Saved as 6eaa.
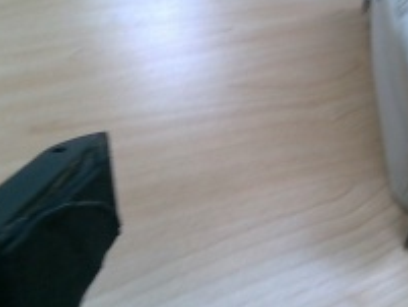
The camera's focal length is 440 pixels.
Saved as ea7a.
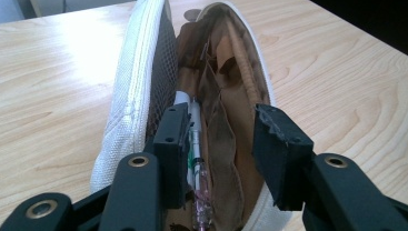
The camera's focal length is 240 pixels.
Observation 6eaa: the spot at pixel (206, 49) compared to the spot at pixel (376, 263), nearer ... The spot at pixel (376, 263)
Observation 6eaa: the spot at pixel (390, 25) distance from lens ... 0.19 m
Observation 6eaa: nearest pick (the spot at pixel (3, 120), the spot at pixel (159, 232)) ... The spot at pixel (159, 232)
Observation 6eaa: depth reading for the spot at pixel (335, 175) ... 0.23 m
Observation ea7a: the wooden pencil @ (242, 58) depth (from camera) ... 0.16 m
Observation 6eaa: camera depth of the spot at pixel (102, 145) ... 0.09 m
